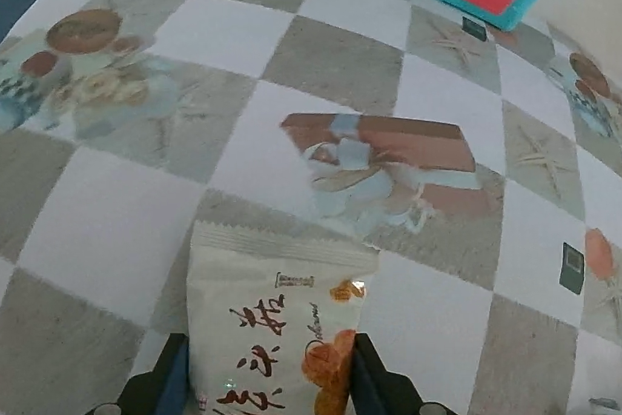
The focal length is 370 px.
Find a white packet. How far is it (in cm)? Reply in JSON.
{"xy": [272, 305], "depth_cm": 11.4}
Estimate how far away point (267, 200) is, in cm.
14.6
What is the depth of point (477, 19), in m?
0.201
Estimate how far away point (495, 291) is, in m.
0.140
